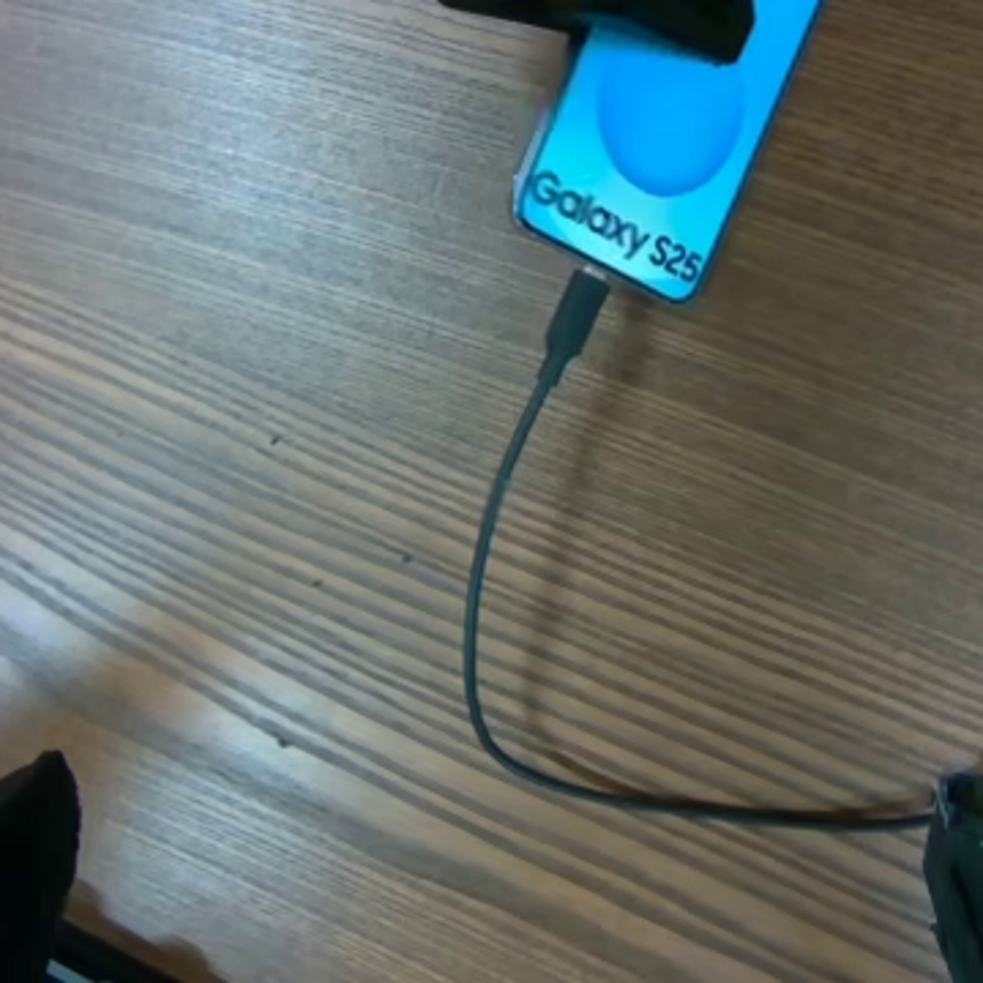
tool tip to the phone at (582, 189) along axis ... 0.20m
the phone at (582, 189) horizontal side vs hand ... right
